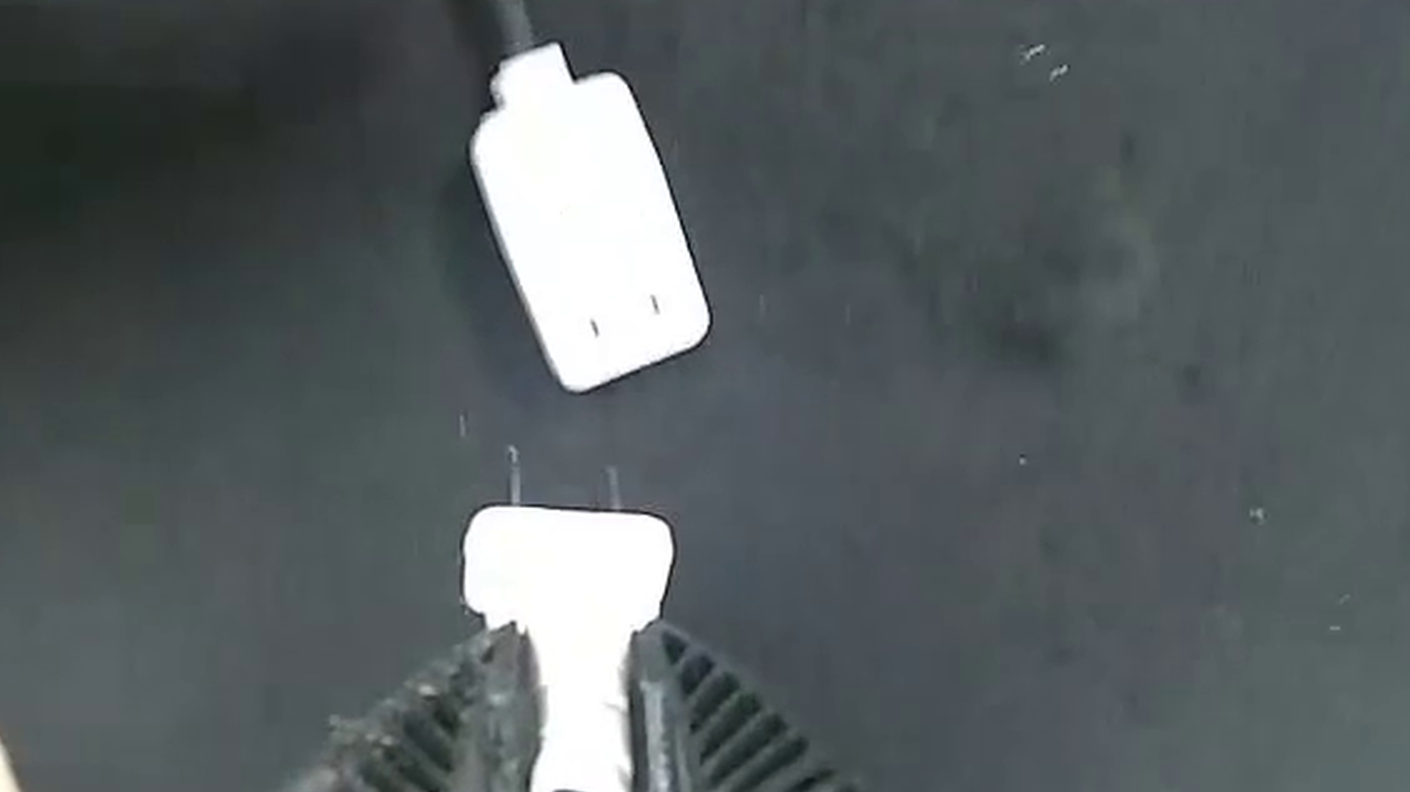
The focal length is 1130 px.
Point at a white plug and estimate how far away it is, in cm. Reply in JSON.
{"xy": [566, 156], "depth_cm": 20.0}
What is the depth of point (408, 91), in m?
0.20
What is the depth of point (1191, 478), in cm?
27.4
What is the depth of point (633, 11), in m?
0.21
